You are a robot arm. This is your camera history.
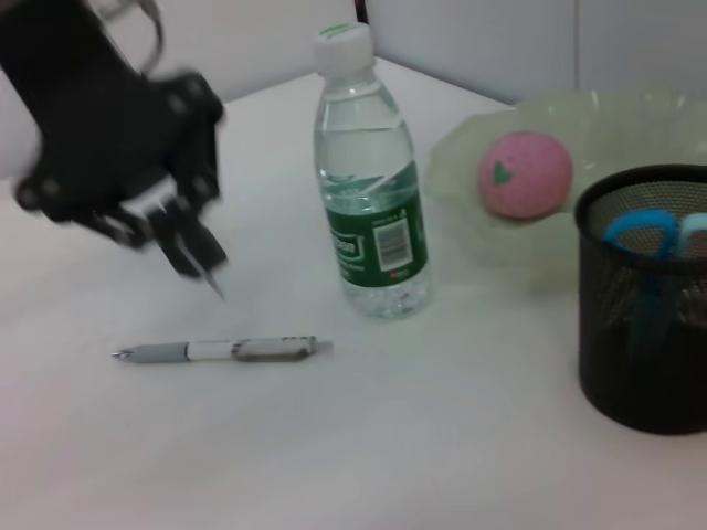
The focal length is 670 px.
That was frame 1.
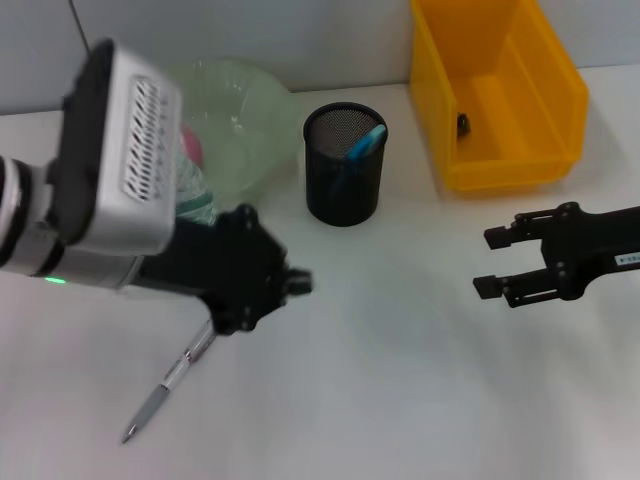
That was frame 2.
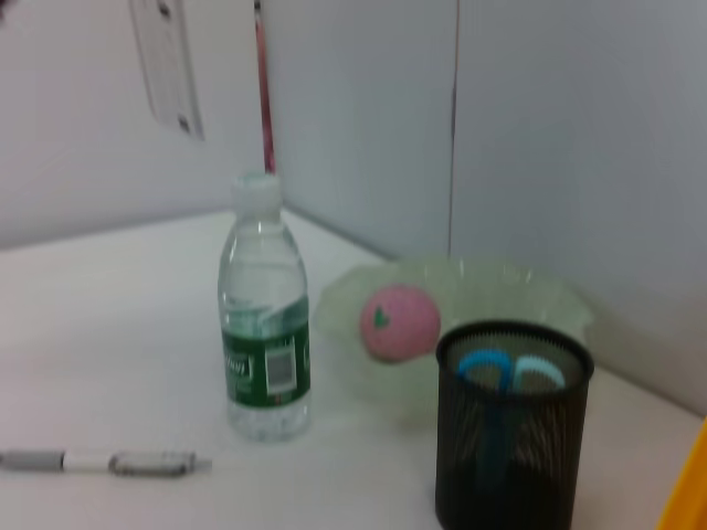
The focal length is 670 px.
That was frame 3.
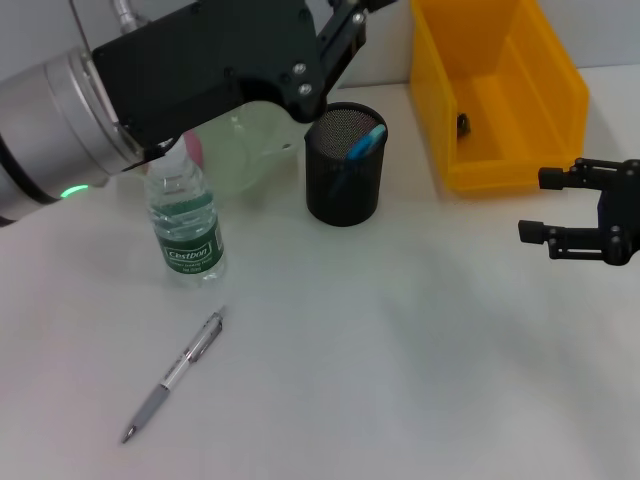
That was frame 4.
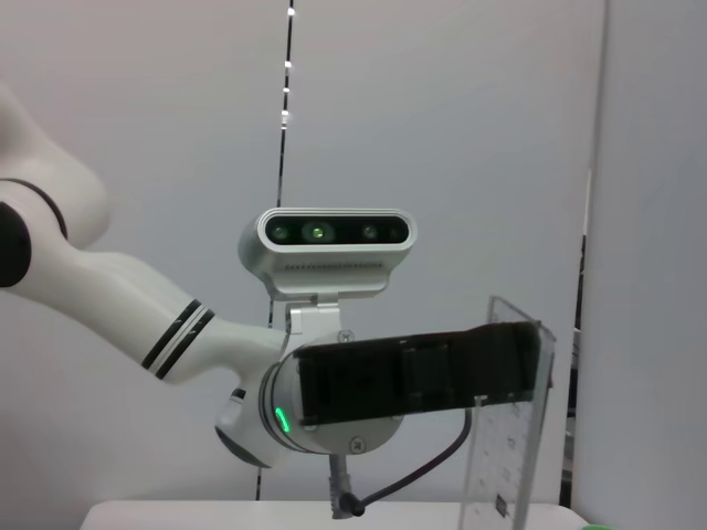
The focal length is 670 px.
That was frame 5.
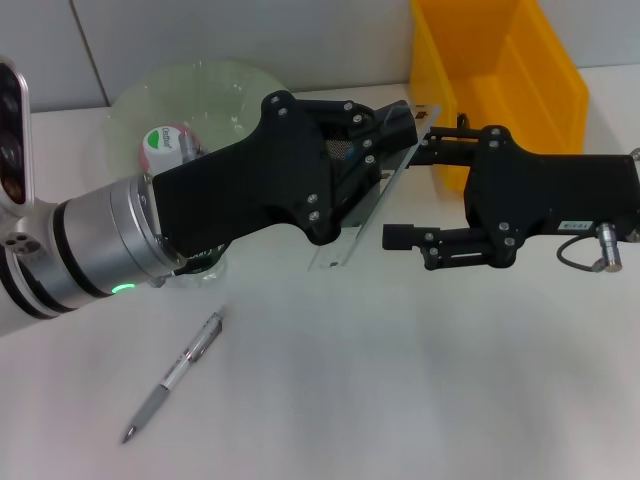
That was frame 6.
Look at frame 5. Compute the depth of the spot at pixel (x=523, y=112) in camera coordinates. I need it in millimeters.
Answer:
about 871 millimeters
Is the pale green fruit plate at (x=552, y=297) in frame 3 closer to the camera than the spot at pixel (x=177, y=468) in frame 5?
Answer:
yes
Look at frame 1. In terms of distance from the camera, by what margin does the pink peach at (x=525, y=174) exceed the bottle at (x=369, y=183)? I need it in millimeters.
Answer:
about 95 millimeters
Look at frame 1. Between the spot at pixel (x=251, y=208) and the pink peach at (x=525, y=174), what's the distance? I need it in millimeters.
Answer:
about 255 millimeters
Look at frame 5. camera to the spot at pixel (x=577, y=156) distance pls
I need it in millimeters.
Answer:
about 884 millimeters
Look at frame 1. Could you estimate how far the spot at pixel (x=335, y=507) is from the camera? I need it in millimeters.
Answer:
about 326 millimeters
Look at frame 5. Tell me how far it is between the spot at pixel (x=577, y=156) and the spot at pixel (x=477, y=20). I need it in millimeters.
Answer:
about 217 millimeters
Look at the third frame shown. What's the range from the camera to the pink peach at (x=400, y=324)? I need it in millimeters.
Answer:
about 537 millimeters
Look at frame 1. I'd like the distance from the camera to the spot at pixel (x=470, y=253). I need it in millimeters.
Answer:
about 484 millimeters
